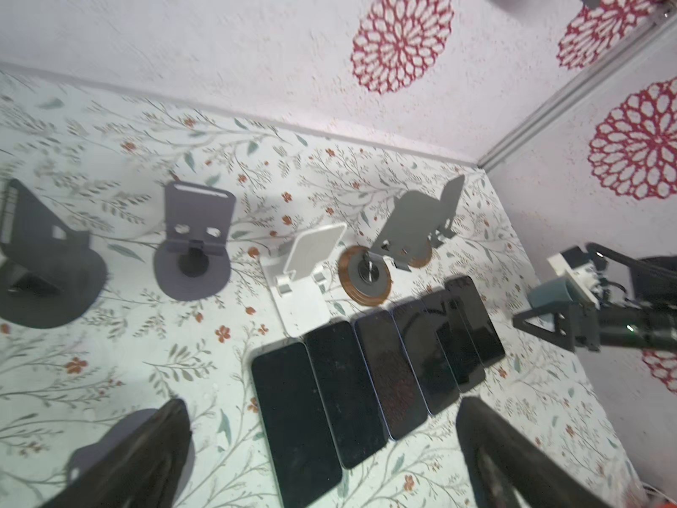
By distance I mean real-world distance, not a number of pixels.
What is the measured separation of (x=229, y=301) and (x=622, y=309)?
54.8 centimetres

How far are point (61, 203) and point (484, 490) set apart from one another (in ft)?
1.363

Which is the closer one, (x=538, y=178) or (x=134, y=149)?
(x=134, y=149)

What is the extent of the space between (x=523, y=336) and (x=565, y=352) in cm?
12.7

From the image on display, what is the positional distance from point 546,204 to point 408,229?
55.8 cm

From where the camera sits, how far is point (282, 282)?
0.338 m

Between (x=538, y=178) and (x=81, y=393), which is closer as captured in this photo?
(x=81, y=393)

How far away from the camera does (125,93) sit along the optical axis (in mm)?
392

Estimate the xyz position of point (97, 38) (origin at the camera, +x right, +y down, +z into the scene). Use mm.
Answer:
(-308, -258, 348)

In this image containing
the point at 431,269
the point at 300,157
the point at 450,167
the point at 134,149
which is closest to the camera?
the point at 134,149

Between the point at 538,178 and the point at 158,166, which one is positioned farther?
the point at 538,178

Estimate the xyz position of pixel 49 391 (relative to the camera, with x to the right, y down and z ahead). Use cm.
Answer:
(-24.7, 11.1, 23.3)

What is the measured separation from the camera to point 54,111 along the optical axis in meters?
0.328

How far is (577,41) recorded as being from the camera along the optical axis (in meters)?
0.560

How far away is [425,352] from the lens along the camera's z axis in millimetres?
431

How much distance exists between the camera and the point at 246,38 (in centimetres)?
40.0

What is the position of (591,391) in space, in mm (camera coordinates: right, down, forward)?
(513, 261, 600)

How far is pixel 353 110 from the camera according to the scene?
0.564 meters

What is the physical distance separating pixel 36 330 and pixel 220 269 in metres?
0.168

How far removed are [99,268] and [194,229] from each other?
4.46 inches

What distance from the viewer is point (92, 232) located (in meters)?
0.296

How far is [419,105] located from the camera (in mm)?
598

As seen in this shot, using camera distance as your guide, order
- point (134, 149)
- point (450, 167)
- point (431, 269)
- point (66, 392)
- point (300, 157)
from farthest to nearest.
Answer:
point (450, 167), point (431, 269), point (300, 157), point (134, 149), point (66, 392)
